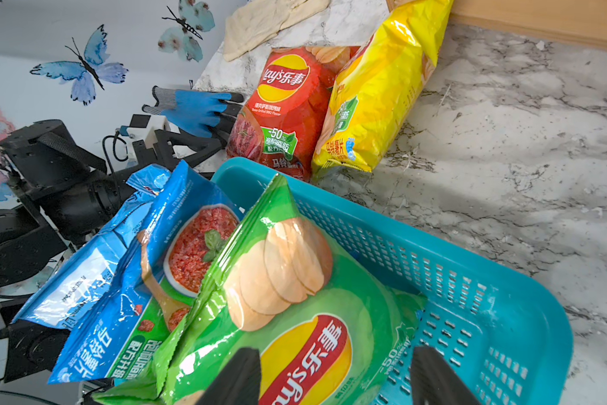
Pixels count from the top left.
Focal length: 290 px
What's the distance between the gripper's fingertips and the green bag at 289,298 (millimeters)? Leave out the unit.
=> 78
what's the side-to-side gap from the fingers to the teal basket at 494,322
Report lengths in millimeters. Leave out the unit. Positive means right.
=> 139
How far does the TCP still need to travel forward to reach the level of the teal basket (millimeters)? Leave out the unit.
=> 115
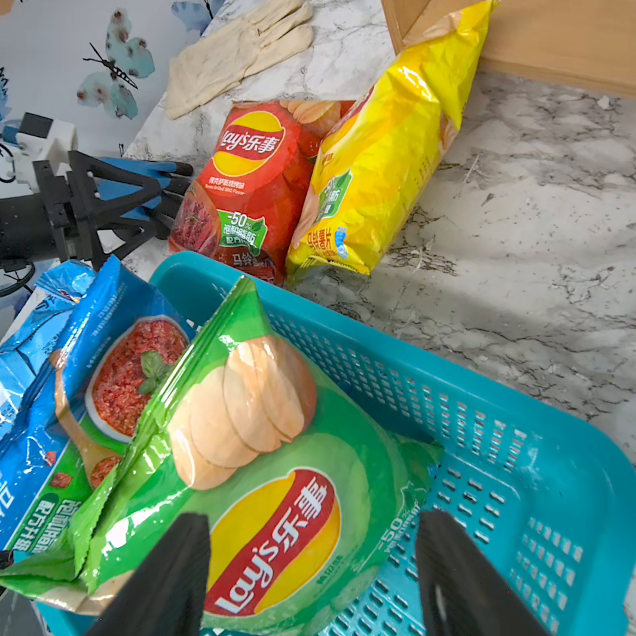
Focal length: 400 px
What's the distance between the gripper's fingertips and the green bag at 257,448 (millimeters)? Leave out the unit.
=> 79
what's the side-to-side gap from the fingers to the teal basket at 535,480
Report lengths in millimeters. Leave out the unit. Use signs: + is right.
=> 142
How far does the TCP still need to travel forward to reach the level of the teal basket (millimeters)? Leave out the unit.
=> 115
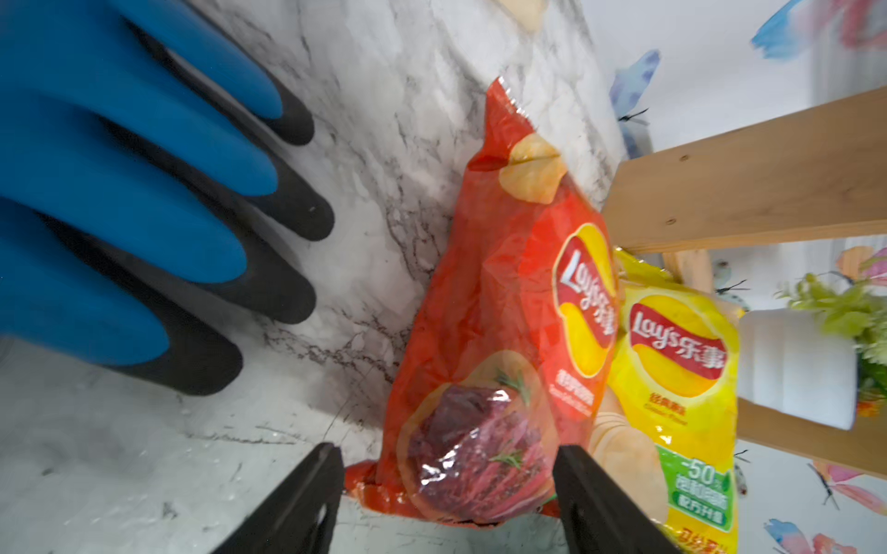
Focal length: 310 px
What's the distance between the gripper's fingertips and the yellow bag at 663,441 (millimeters)? Leave out the unit.
=> 195
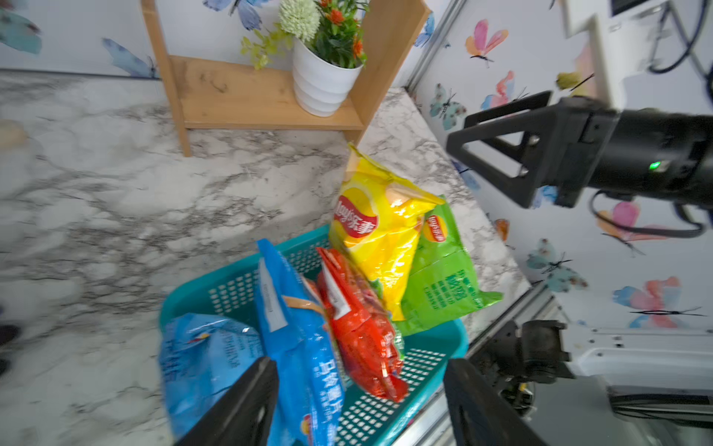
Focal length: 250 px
What's the distance between the gripper's fingertips and the yellow bag at 382,205 (millimeters)? Leave out the unit.
=> 213
